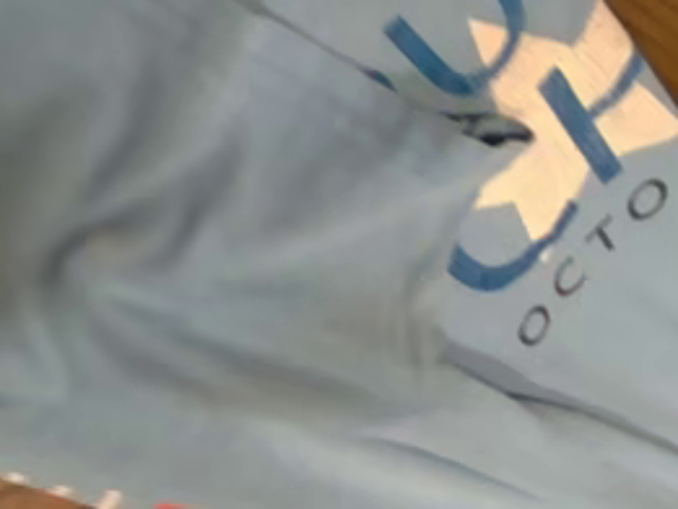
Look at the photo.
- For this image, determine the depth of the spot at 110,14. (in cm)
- Somewhere near 19 cm.
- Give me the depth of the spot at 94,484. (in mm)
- I'd estimate 239 mm.
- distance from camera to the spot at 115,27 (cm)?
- It's about 20 cm away.
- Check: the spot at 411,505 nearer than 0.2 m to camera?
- No
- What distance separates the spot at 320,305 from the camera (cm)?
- The depth is 25 cm.
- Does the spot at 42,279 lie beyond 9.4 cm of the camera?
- Yes
